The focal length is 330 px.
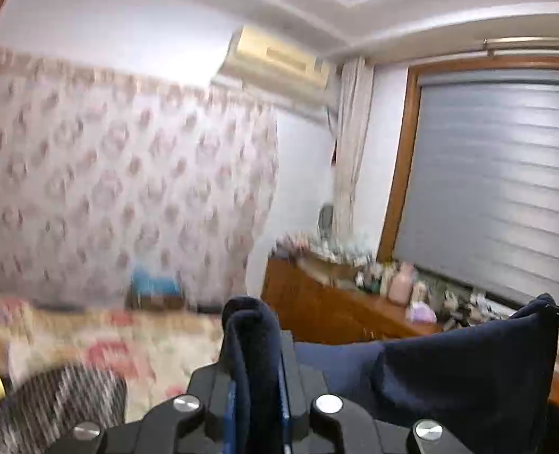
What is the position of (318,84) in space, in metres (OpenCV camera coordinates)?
(0.327, -1.161, 2.481)

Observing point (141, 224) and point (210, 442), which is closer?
point (210, 442)

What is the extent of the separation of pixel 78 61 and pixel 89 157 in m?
0.693

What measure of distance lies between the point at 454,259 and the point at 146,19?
8.627 ft

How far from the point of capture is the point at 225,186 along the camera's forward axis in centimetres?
238.2

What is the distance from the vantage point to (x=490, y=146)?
169.9 cm

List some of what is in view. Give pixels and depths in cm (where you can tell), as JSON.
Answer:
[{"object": "folded patterned blanket", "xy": [50, 413], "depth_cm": 32.9}, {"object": "navy blue garment", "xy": [464, 381]}]

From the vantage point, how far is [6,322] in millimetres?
959

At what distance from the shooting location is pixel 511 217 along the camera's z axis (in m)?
1.546

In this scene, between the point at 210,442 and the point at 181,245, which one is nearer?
the point at 210,442

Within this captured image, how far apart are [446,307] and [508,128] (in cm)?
116.6

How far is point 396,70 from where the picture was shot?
232.1 centimetres

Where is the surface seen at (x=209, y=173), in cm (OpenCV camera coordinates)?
(-50.4, -39.5, 230.9)

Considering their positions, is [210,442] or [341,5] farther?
[341,5]

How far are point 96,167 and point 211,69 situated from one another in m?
1.074

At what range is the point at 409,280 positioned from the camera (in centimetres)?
190.7

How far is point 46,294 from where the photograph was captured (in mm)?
1788

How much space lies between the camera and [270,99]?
2.471 metres
